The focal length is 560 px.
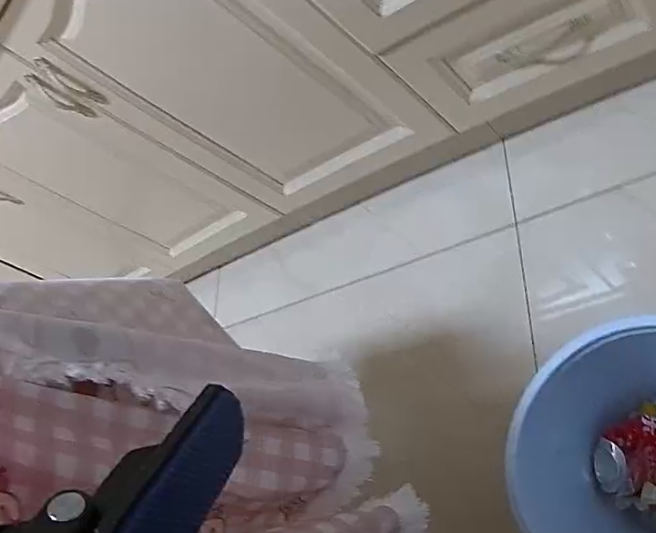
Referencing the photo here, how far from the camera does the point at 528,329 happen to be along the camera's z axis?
78.0cm

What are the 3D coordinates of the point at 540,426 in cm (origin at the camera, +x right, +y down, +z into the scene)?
(19.4, 15.5, 49.0)

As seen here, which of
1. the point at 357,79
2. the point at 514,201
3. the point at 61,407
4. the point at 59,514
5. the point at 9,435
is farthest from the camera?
the point at 514,201

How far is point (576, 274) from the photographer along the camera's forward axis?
2.468 ft

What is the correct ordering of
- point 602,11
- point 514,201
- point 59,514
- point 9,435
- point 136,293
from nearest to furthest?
point 59,514
point 9,435
point 136,293
point 602,11
point 514,201

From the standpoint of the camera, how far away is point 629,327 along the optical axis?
1.414 ft

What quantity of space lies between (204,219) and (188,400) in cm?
85.9

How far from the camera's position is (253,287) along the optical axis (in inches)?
50.02

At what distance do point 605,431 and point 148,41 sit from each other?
776mm

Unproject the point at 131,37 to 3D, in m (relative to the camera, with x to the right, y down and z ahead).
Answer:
(-0.293, -0.308, 0.716)

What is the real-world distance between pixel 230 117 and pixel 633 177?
63.3cm

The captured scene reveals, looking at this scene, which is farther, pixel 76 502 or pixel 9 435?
pixel 9 435

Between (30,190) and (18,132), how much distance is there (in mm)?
199

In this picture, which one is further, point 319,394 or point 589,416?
point 589,416

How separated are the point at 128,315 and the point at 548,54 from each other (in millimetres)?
632

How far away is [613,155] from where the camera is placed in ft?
2.504

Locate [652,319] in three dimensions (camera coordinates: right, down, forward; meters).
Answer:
(0.270, 0.049, 0.415)

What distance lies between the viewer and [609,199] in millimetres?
750

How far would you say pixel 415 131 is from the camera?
2.913 feet

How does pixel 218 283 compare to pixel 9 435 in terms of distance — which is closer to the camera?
pixel 9 435

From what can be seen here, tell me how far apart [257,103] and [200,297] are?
2.302 ft

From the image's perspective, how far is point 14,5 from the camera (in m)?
0.649

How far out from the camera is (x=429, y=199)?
99.5cm
